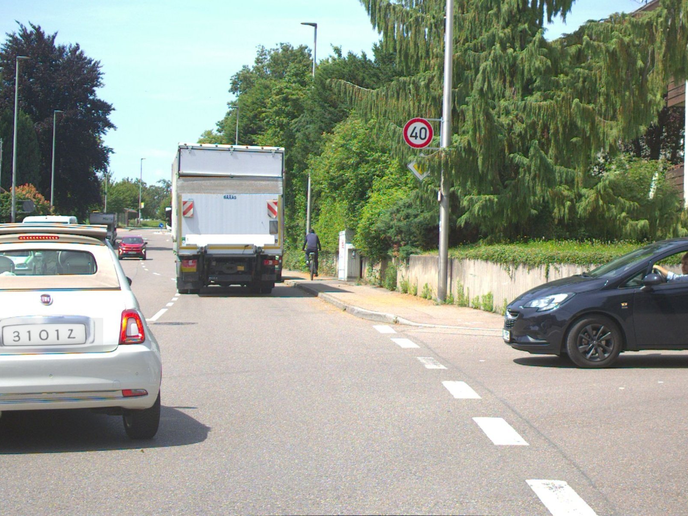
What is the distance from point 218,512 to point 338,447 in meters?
2.48

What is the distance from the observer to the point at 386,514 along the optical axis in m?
7.93

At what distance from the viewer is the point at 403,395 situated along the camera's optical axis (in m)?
13.7

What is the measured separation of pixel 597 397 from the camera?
45.1 ft

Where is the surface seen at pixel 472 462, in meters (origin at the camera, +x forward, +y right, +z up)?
(9.75, 0.85, -1.35)

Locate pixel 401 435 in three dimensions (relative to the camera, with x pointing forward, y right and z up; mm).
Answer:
(11075, 433, -1327)

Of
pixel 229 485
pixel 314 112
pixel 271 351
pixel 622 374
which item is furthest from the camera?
pixel 314 112

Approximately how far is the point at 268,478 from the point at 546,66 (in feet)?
72.4

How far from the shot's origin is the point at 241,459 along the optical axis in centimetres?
990

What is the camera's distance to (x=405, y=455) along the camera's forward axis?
33.1ft

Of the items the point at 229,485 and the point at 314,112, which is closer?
the point at 229,485

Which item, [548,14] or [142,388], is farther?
[548,14]

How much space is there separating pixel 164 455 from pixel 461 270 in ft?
62.5

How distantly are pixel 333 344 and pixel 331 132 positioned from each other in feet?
110

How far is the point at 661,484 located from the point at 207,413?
4516 millimetres

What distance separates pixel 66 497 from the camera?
27.6ft

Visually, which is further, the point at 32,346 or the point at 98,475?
the point at 32,346

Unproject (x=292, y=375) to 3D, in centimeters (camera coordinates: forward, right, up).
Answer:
(1569, -55, -124)

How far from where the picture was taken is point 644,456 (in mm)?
10082

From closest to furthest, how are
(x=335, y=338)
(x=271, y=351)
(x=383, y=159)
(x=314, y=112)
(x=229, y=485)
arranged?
(x=229, y=485), (x=271, y=351), (x=335, y=338), (x=383, y=159), (x=314, y=112)

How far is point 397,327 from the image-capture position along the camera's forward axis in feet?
76.9

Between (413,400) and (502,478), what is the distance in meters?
4.26

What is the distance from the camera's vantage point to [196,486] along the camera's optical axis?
8.77 m
